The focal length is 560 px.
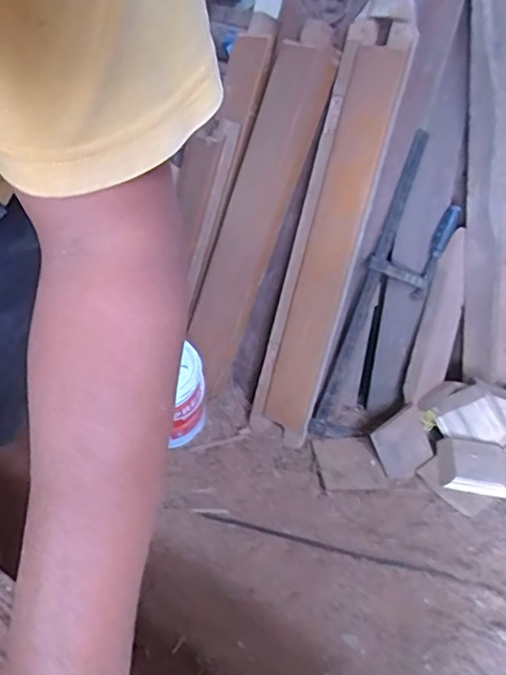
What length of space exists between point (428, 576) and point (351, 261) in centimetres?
63.6

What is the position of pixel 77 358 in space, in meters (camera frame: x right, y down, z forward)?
(-0.085, 0.010, 0.271)

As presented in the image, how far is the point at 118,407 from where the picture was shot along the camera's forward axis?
0.266m

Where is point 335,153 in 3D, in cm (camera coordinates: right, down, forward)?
(16.9, -37.7, 115.4)

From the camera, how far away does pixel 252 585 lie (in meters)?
1.056

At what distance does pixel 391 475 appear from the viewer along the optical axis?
1.225 meters

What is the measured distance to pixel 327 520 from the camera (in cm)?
112.8

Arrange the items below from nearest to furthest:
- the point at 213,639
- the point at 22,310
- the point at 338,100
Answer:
the point at 22,310
the point at 213,639
the point at 338,100

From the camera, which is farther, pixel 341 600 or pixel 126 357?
pixel 341 600

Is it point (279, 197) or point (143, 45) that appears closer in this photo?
point (143, 45)

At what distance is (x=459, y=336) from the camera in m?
1.323

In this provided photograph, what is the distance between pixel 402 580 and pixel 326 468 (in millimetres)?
257

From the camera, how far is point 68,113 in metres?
0.228

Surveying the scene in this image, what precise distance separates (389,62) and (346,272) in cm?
41.7

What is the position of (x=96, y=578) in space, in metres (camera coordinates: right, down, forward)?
(-0.071, 0.109, 0.252)

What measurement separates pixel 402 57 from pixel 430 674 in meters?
1.112

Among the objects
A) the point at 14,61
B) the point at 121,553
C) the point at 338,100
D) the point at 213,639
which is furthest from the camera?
the point at 338,100

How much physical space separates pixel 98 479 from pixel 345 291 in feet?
3.323

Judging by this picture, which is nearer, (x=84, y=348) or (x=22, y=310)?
(x=84, y=348)

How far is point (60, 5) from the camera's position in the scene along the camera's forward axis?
207 millimetres

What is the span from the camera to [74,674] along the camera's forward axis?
0.785ft

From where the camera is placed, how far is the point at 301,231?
3.998 feet

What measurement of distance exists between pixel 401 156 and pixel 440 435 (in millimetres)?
635
